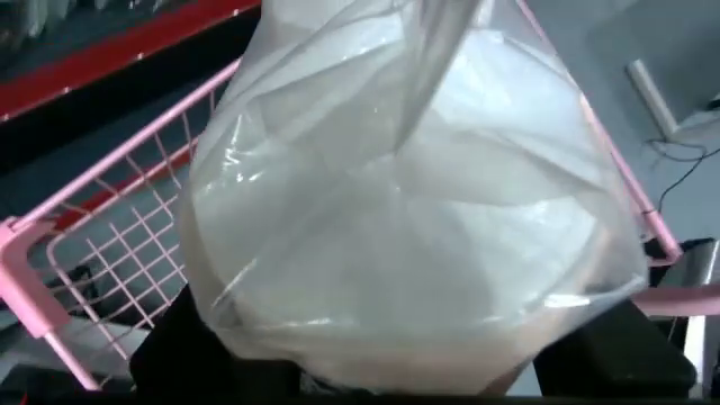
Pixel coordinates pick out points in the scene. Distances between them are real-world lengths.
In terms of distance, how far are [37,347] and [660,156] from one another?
1.781m

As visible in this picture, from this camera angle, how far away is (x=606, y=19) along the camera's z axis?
123.4 centimetres

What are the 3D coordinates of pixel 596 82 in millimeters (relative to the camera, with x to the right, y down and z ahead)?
(802, -399, 1214)

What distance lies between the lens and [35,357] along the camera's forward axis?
24.45 inches

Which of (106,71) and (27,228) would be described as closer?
(27,228)

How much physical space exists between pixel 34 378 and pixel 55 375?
30 millimetres

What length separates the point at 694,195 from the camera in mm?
1305

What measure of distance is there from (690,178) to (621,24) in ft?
1.965

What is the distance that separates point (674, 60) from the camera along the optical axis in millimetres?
1280

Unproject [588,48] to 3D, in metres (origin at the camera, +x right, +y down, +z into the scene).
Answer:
(0.775, -0.510, 1.211)

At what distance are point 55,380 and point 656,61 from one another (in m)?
1.871

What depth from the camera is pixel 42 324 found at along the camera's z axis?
0.854ft

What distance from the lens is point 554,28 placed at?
1.186 metres

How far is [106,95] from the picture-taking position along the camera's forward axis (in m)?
0.591

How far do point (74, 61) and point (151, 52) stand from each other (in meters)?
0.092

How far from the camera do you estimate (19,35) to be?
43.2 centimetres

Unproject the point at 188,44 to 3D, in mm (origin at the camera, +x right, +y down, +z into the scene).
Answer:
(-250, -235, 546)

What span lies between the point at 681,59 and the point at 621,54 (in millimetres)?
249

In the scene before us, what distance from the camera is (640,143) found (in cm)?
125.1

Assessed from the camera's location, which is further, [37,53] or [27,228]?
[37,53]
